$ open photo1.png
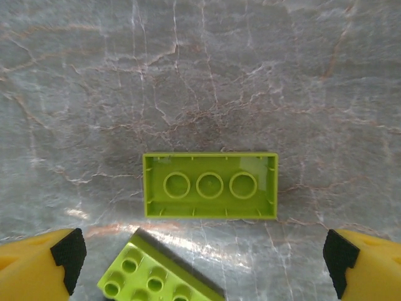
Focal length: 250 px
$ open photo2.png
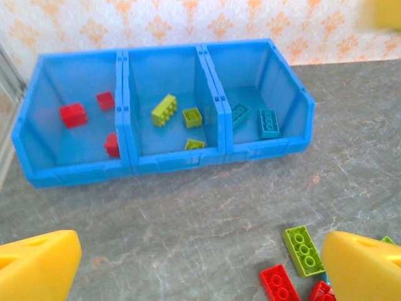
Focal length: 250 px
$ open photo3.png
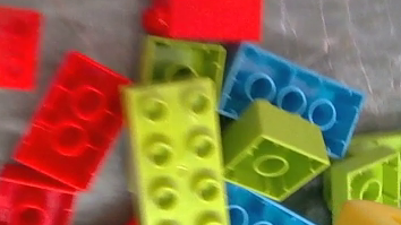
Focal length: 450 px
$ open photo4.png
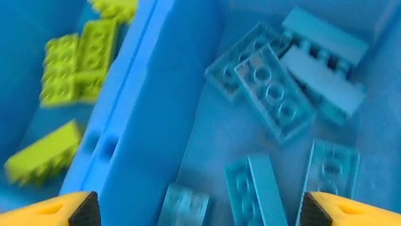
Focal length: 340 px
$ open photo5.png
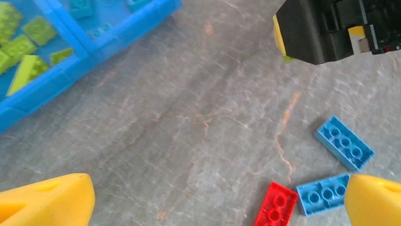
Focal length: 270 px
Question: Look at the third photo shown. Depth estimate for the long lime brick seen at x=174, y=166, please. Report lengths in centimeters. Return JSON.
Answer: {"result_cm": 16.1}

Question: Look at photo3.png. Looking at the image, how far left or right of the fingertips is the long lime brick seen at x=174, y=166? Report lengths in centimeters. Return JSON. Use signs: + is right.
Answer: {"right_cm": 1.2}

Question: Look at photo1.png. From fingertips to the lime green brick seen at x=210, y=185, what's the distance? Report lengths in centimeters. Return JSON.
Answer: {"result_cm": 3.3}

